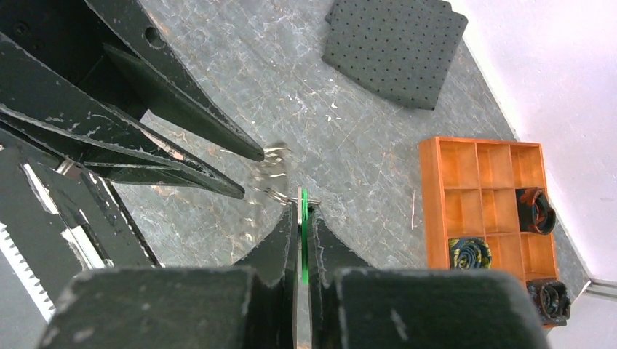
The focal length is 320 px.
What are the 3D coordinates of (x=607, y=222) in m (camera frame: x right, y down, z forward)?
(0.605, 0.094, 0.628)

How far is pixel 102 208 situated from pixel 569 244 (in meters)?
0.892

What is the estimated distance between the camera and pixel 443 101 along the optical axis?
2.017ft

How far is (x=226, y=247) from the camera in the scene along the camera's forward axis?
0.450 m

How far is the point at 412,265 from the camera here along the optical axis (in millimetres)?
543

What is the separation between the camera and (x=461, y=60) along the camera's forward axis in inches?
25.38

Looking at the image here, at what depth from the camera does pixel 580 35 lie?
525 millimetres

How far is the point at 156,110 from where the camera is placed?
0.589ft

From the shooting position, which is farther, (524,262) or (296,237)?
(524,262)

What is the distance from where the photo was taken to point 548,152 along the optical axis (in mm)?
654

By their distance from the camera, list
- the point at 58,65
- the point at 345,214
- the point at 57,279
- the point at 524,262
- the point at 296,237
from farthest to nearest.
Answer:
the point at 524,262 > the point at 345,214 > the point at 57,279 > the point at 58,65 > the point at 296,237

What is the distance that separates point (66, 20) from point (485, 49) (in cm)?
74.0

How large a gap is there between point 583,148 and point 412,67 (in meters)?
0.375

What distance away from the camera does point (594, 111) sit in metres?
0.559

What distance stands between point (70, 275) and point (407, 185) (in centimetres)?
51.4

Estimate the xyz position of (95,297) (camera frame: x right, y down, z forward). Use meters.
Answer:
(-0.021, 0.012, 0.032)

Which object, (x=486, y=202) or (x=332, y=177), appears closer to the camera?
(x=332, y=177)
